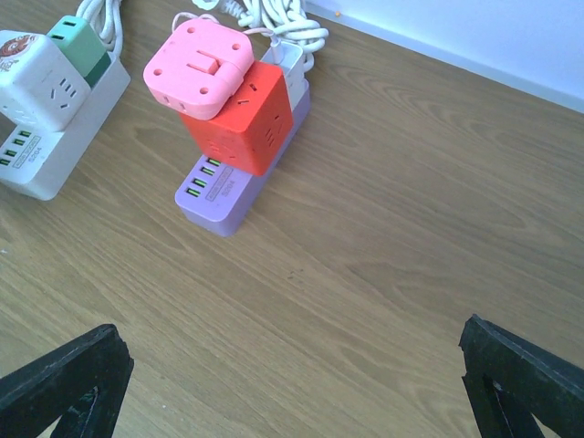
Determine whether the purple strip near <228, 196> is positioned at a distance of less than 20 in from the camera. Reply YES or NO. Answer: YES.
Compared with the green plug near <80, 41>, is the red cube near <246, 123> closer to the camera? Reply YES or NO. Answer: YES.
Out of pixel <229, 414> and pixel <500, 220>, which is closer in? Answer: Of pixel <500, 220> and pixel <229, 414>, the one nearer the lens is pixel <229, 414>.
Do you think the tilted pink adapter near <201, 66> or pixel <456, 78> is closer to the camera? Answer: The tilted pink adapter near <201, 66> and pixel <456, 78> differ in depth, and the closer of them is the tilted pink adapter near <201, 66>.
